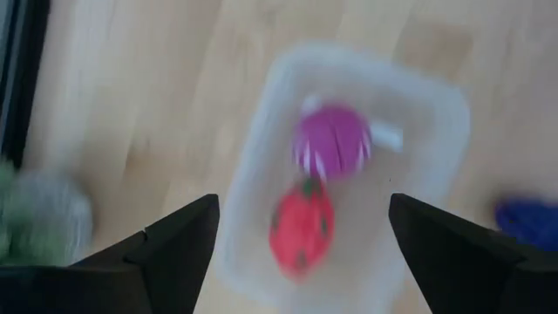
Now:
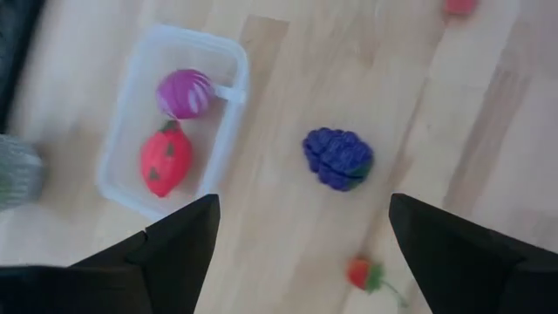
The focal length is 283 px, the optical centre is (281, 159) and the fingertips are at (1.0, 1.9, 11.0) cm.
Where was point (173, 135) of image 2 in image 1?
[318, 202]
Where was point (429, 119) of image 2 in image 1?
out of view
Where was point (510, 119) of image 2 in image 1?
out of view
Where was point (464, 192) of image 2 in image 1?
out of view
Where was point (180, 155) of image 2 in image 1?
[327, 227]
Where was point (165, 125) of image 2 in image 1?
[302, 185]
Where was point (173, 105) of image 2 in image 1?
[331, 163]
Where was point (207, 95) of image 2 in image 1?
[373, 148]
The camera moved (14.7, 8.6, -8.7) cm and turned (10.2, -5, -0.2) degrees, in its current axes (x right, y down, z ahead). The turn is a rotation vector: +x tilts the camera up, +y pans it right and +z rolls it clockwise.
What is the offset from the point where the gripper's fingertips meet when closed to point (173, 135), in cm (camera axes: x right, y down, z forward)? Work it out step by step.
Match in image 1: (318, 202)
Lens distortion: small
Without the rotation = (318, 202) rotated by (-10.2, 5, 0.2) degrees = (346, 257)
Shift in x = 346 − 173 = 173 px
Pixels from centre = 346 − 281 = 65 px
Depth = (focal length × move right − pixels from centre × move ahead) / shift = (283 × 14.7 − 65 × (-8.7)) / 173 = (4160.1 − (-565.5)) / 173 = 4725.6 / 173 = 27.3 cm
Right of the camera = (x − centre x) × depth / focal length = (173 − 281) × 27.3 / 283 = -10.4 cm
Down from the camera = (y − centre y) × depth / focal length = (135 − 159) × 27.3 / 283 = -2.3 cm
From the fingertips = (right, down, depth) − fingertips = (-10.4, -2.3, 27.3) − (1.0, 1.9, 11.0) = (-11.4, -4.2, 16.3) cm
Is that point where the fingertips would close? no
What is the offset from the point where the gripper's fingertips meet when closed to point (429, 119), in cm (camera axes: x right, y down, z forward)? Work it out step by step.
Match in image 1: out of view, so can't triangulate
Depth ≈ 24.2 cm
Right of the camera = (x − centre x) × depth / focal length = (429 − 281) × 24.2 / 283 = 12.7 cm
Down from the camera = (y − centre y) × depth / focal length = (119 − 159) × 24.2 / 283 = -3.4 cm
From the fingertips = (right, down, depth) − fingertips = (12.7, -3.4, 24.2) − (1.0, 1.9, 11.0) = (11.7, -5.3, 13.2) cm
Is that point where the fingertips would close? no
